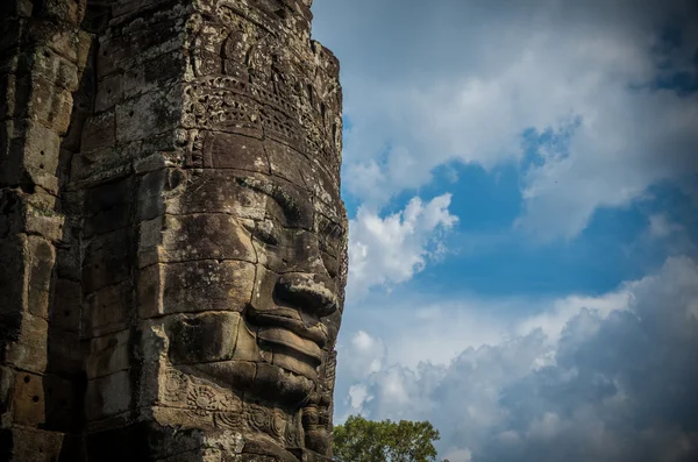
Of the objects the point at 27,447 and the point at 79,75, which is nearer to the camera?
the point at 27,447

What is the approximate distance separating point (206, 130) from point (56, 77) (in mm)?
1864

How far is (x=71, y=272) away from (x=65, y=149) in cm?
135

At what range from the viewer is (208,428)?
8.59m

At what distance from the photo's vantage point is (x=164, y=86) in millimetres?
9906

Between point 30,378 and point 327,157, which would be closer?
point 30,378

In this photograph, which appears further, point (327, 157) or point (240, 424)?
point (327, 157)

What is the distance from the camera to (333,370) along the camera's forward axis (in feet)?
37.4

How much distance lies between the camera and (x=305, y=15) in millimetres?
11656

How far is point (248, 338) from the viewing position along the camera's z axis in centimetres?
915

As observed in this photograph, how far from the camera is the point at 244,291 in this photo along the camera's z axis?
9156mm

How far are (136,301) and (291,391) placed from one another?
5.54 ft

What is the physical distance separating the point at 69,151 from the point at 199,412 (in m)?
3.21

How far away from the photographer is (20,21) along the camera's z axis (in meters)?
10.4

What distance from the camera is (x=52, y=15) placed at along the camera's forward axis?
10516mm

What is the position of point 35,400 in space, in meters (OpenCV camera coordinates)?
(-2.91, 1.58, 9.17)

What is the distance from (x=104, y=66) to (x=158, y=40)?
776 mm

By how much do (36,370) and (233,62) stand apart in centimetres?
363

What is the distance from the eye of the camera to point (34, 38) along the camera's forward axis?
34.0ft

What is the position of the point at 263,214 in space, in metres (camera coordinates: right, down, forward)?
(-0.83, -0.16, 9.57)

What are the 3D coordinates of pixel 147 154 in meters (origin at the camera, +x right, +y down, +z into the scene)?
(-1.99, -0.76, 9.74)
